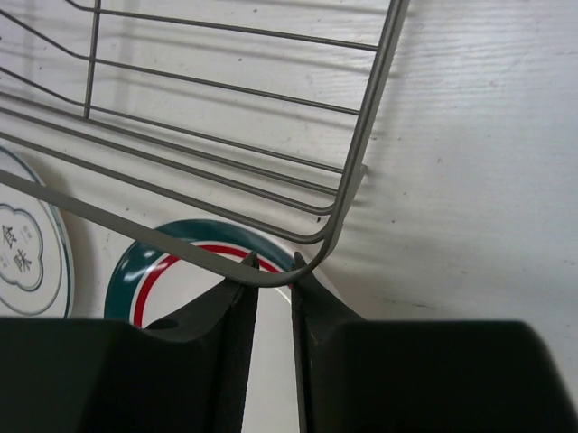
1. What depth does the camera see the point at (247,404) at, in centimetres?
roughly 25.0 cm
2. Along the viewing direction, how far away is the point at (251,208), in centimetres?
roughly 22.9 cm
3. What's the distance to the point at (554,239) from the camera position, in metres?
roughly 0.167 m
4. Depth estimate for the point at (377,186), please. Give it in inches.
roughly 7.7 in
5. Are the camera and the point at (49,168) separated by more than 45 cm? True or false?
false
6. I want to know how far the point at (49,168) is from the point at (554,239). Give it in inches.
roughly 14.4 in
